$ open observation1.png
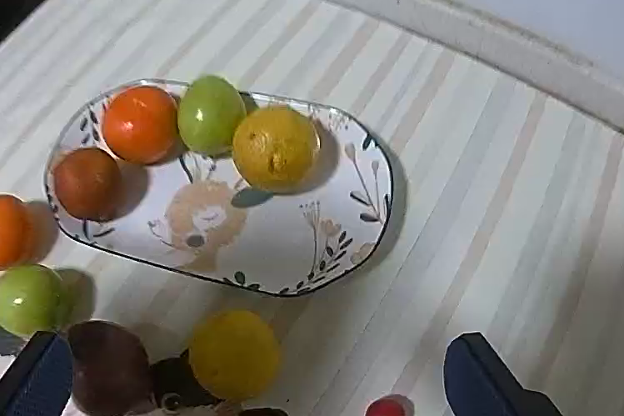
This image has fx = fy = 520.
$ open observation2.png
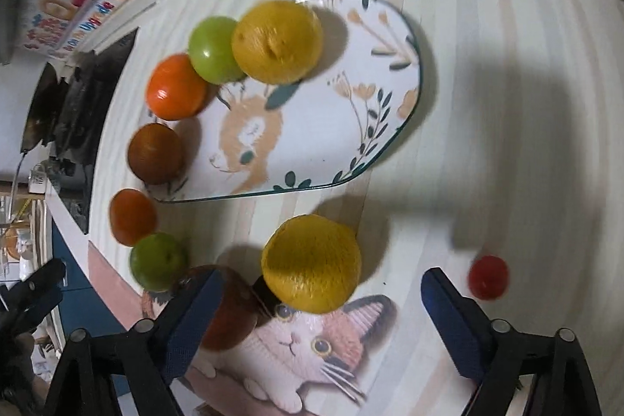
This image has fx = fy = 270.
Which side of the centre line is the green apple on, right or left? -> Left
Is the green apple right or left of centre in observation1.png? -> Left
